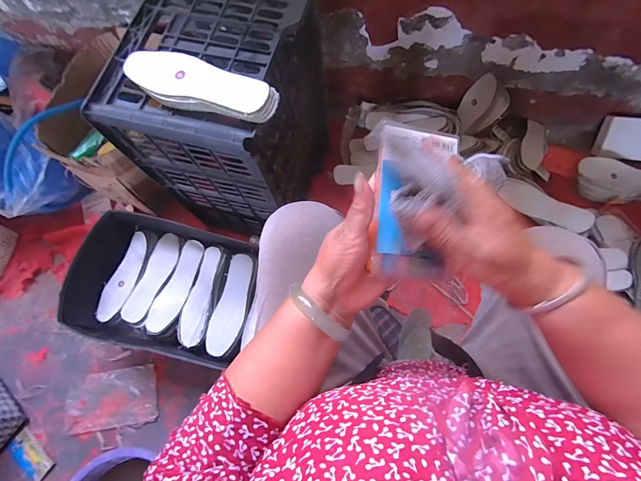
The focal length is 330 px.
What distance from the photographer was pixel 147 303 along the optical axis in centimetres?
78.4

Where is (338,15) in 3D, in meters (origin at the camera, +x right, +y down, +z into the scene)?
(0.039, -0.498, 0.735)

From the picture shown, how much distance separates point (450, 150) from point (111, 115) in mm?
481

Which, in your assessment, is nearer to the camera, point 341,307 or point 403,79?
point 341,307

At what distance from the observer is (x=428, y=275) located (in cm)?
31.9

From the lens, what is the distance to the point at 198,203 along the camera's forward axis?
2.591ft

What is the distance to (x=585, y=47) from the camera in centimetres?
72.0

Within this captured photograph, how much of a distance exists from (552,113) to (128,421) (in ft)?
4.42

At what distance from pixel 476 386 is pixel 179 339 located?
64.0 cm

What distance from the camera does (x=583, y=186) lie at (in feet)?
2.87

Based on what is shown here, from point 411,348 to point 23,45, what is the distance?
1.34 meters

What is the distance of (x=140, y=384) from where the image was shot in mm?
819

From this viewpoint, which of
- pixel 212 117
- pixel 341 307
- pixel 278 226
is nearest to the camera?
pixel 341 307

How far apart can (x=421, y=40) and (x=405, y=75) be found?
10.4 centimetres

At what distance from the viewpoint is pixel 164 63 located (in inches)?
19.34

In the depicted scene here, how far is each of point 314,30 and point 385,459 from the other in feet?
2.21

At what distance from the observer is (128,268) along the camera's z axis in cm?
81.2

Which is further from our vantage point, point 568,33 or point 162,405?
point 162,405

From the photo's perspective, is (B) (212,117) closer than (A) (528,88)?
Yes

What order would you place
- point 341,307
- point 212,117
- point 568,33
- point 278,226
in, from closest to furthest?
1. point 341,307
2. point 278,226
3. point 212,117
4. point 568,33

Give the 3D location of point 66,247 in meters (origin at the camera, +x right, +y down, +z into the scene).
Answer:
(-0.730, 0.020, 0.955)

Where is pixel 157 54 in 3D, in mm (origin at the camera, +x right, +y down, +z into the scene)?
(-243, -277, 496)

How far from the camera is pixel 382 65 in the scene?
33.14 inches
